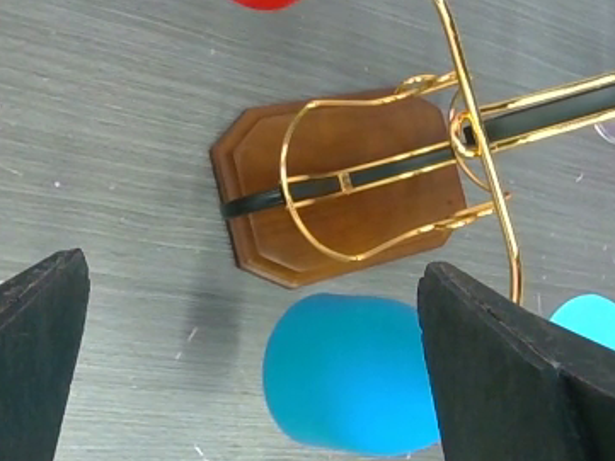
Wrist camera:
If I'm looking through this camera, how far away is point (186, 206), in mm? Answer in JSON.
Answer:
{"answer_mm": 474}
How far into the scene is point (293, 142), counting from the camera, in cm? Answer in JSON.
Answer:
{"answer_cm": 50.2}
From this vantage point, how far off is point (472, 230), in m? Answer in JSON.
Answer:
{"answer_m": 0.591}
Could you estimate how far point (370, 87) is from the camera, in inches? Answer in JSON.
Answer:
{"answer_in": 22.1}
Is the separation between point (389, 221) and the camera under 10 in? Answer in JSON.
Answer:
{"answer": false}
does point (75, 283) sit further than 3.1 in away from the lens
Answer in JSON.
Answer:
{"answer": true}
